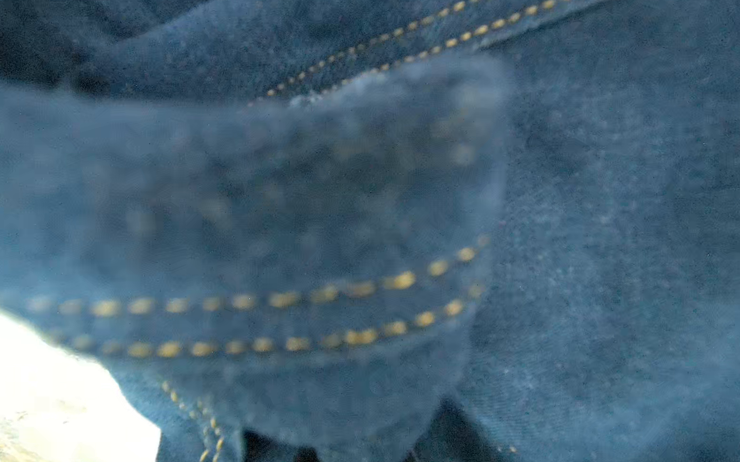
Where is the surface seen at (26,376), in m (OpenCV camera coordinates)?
(-0.156, 0.062, 0.139)

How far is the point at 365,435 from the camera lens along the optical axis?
7.1cm

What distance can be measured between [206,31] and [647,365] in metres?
0.126

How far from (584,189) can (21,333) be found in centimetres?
20.9

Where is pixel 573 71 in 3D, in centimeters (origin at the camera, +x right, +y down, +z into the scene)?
(4.3, -3.2, 6.8)

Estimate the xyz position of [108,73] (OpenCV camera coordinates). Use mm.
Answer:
(-59, -33, 66)

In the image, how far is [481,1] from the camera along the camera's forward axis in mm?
64

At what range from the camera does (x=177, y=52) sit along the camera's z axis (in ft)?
0.214

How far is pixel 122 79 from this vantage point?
6.7 centimetres

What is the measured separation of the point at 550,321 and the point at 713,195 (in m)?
0.042

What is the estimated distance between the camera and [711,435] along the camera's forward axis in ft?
0.314

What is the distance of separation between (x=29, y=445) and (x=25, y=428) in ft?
0.043

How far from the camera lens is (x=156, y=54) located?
0.065 metres

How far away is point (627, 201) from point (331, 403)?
0.078 m

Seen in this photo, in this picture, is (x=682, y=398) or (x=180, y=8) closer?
(x=180, y=8)

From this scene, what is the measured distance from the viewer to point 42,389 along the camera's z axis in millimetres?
142

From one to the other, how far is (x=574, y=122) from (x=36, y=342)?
0.676ft

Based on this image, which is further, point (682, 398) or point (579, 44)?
point (682, 398)

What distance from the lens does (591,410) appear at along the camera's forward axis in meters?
0.089

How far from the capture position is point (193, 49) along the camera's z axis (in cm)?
6.5
